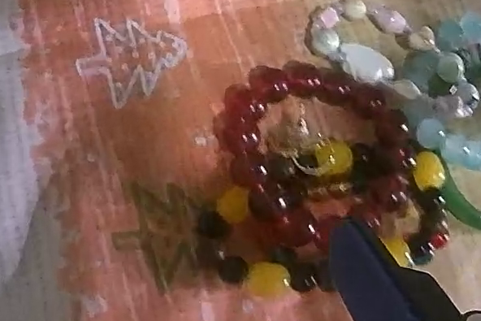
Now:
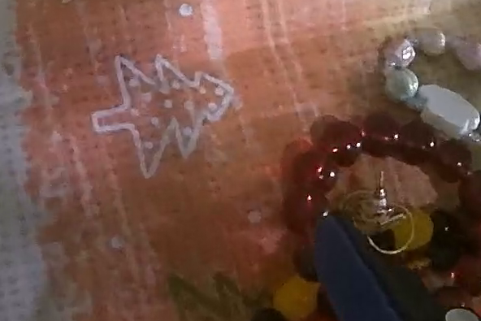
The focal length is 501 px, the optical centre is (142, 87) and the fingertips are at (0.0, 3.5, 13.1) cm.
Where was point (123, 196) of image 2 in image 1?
[98, 122]
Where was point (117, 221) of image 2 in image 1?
[92, 141]
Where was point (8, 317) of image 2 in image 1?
[4, 216]
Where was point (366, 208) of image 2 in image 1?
[291, 134]
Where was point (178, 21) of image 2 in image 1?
out of view
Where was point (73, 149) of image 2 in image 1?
[60, 87]
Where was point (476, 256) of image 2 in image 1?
[389, 177]
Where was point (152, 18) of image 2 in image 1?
out of view
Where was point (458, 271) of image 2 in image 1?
[373, 190]
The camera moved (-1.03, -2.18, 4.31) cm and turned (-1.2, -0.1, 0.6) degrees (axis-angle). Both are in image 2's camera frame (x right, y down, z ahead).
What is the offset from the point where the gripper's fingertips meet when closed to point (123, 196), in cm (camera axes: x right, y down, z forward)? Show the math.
Match in image 1: (98, 122)
Lens distortion: small
Corrected for the turn = (98, 122) rotated by (1.2, 0.1, -0.6) degrees = (99, 112)
Shift in y = 112 - 196 = -84 px
Pixels from centre = 112 - 87 = 25 px
Depth = (focal length × move down - pixels from centre × move ahead) / shift = (501 × (-2.18) - 25 × 4.31) / (-84) = (-1092.18 - 107.75) / (-84) = -1199.93 / (-84) = 14.3 cm
Right of the camera = (x - centre x) × depth / focal length = (123 - 142) × 14.3 / 501 = -0.5 cm
Down from the camera = (y - centre y) × depth / focal length = (196 - 87) × 14.3 / 501 = 3.1 cm
Offset = (right, down, depth) - fingertips = (-0.5, 3.1, 14.3) - (0.0, 3.5, 13.1) = (-0.5, -0.4, 1.2) cm
Would closing now pinch that exact spot? maybe
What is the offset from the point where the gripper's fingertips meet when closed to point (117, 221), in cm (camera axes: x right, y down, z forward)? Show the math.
Match in image 1: (92, 141)
Lens distortion: small
Corrected for the turn = (92, 141) rotated by (1.2, 0.1, -0.6) degrees = (93, 131)
Shift in y = 131 - 221 = -90 px
Pixels from centre = 131 - 87 = 44 px
Depth = (focal length × move down - pixels from centre × move ahead) / shift = (501 × (-2.18) - 44 × 4.31) / (-90) = (-1092.18 - 189.64) / (-90) = -1281.82 / (-90) = 14.2 cm
Right of the camera = (x - centre x) × depth / focal length = (117 - 142) × 14.2 / 501 = -0.7 cm
Down from the camera = (y - centre y) × depth / focal length = (221 - 87) × 14.2 / 501 = 3.8 cm
Offset = (right, down, depth) - fingertips = (-0.7, 3.8, 14.2) - (0.0, 3.5, 13.1) = (-0.7, 0.3, 1.1) cm
Would closing now pinch that exact spot? maybe
